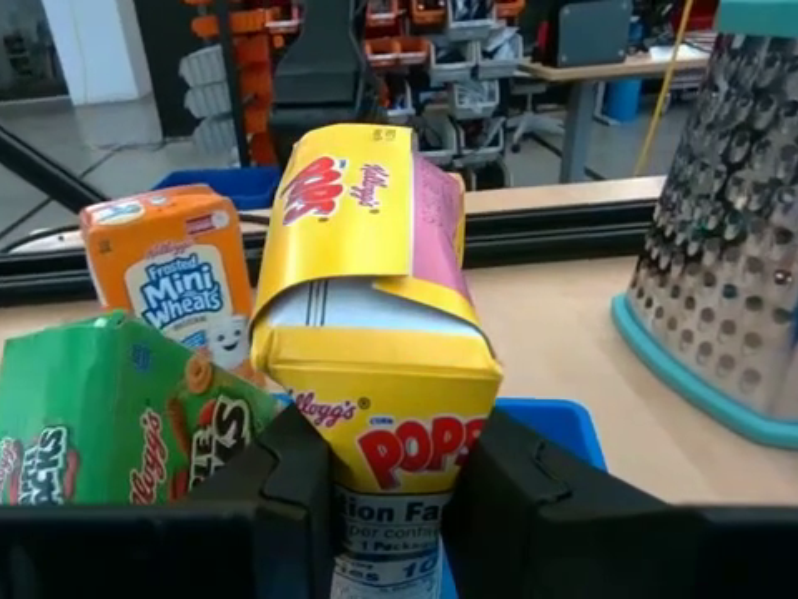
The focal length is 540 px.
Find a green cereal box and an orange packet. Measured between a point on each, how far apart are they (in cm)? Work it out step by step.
Green cereal box: at (80, 446), depth ≈ 8.4 cm
Orange packet: at (162, 235), depth ≈ 26.4 cm
Offset in the image plane ≈ 7.0 cm
Depth offset = 26.4 − 8.4 = 18.0 cm
Distance = √(offset in the image plane² + depth offset²) = √(7.0² + 18.0²) = 19.3 cm
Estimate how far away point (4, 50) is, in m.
4.487
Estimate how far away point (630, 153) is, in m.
3.225
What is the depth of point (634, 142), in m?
3.406
